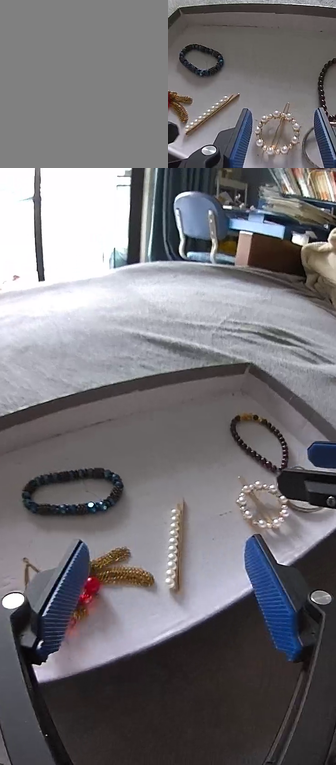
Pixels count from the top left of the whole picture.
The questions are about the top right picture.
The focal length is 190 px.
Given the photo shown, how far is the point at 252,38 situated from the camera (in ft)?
0.799

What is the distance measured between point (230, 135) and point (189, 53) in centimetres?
18.8

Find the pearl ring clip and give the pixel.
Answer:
(278, 133)

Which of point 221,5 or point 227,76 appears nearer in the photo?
point 227,76

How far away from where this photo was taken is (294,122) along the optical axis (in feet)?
0.531

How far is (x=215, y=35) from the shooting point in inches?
10.47

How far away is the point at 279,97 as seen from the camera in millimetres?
186

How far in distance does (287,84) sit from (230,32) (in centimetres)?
11.9

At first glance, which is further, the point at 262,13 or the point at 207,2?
the point at 207,2

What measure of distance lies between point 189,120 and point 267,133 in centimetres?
8.5

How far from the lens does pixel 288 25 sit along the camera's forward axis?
23.3 centimetres

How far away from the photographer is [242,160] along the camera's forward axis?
91mm

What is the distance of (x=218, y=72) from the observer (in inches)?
8.80

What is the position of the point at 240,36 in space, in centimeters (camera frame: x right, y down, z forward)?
(-1.7, -6.2, 25.0)

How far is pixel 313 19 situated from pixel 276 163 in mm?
167

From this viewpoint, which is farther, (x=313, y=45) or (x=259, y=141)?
(x=313, y=45)

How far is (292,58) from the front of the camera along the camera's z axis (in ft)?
0.687

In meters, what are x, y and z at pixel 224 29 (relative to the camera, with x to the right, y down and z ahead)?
(-0.041, -0.078, 0.269)
